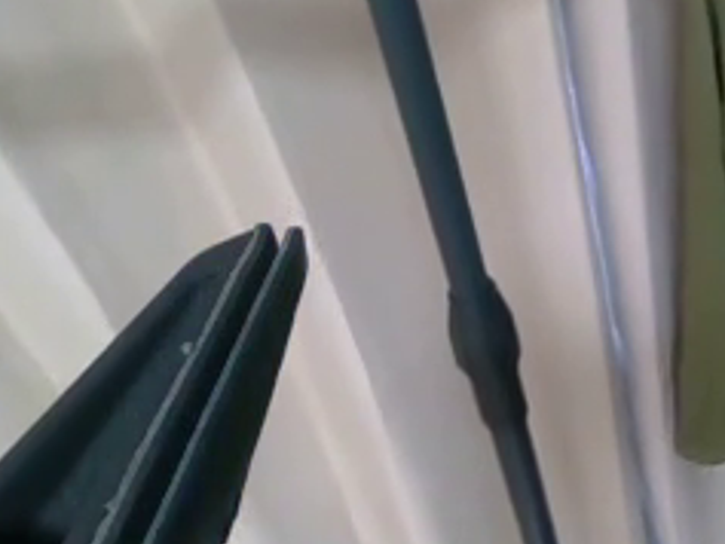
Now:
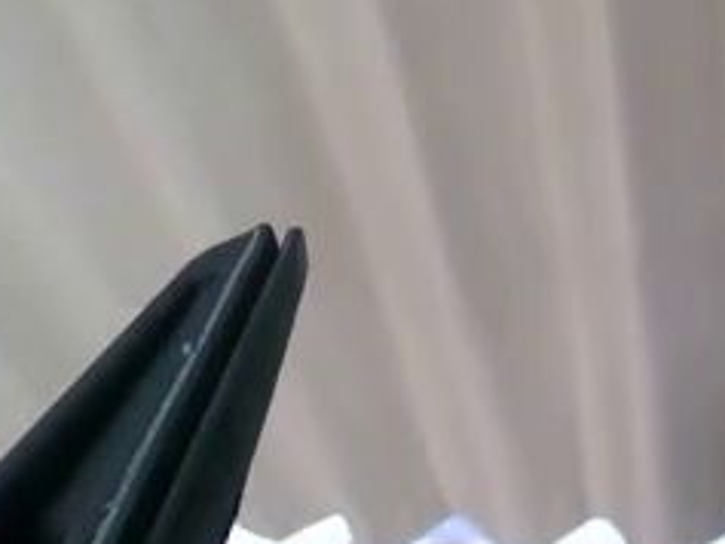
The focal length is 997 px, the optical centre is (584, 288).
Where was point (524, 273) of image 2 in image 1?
[269, 433]
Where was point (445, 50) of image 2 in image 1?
[131, 248]
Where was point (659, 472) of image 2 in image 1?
out of view
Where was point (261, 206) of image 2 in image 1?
out of view
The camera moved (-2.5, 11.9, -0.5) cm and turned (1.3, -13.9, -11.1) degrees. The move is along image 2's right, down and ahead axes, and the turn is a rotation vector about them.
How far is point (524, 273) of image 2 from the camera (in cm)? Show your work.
Match in image 1: (269, 433)
Lens distortion: small
Without the rotation = (269, 433) rotated by (-1.3, 13.9, 11.1) degrees = (496, 411)
Parallax in y = 411 - 273 = 138 px
Pixels from centre = 411 - 288 = 123 px
Depth = (focal length · move down - pixels from centre · move ahead) / parallax = (997 · 11.9 - 123 · (-0.5)) / 138 = (11864.3 - (-61.5)) / 138 = 11925.8 / 138 = 86.4 cm
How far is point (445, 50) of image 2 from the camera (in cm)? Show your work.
Match in image 1: (131, 248)
Lens distortion: small
Without the rotation = (131, 248) rotated by (-1.3, 13.9, 11.1) degrees = (410, 215)
Parallax in y = 215 - 50 = 165 px
Pixels from centre = 215 - 288 = -73 px
Depth = (focal length · move down - pixels from centre · move ahead) / parallax = (997 · 11.9 - (-73) · (-0.5)) / 165 = (11864.3 - 36.5) / 165 = 11827.8 / 165 = 71.7 cm
